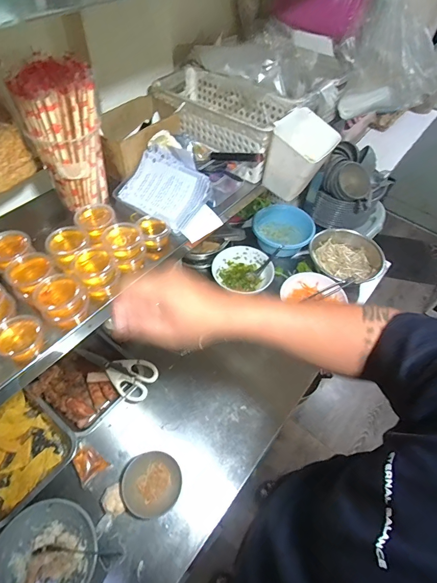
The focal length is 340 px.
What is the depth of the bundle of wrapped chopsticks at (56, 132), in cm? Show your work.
Edges: (39, 54), (95, 204)
True size ≈ 26.1 cm
Apparent size = √((95 − 39)² + (204 − 54)²) = 160 px
Distance = focal length × true size / apparent size = 340 × 26.1 / 160 = 55.5 cm
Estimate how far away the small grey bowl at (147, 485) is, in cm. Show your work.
Edges: (150, 451), (150, 519)
True size ≈ 13.8 cm
Apparent size = 519 − 451 = 68 px
Distance = focal length × true size / apparent size = 340 × 13.8 / 68 = 69.0 cm
